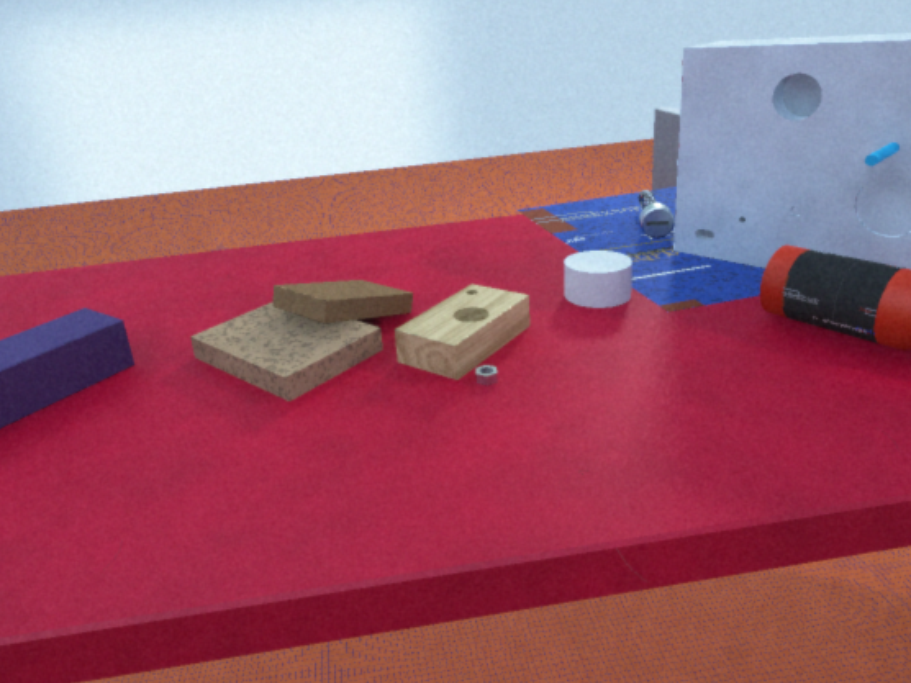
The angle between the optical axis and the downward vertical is 64 deg.
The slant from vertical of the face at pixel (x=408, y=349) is 0 deg.
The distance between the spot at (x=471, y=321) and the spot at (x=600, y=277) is 10.5 cm.
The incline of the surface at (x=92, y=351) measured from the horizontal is 90 deg.
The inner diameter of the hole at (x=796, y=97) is 3.4 cm.
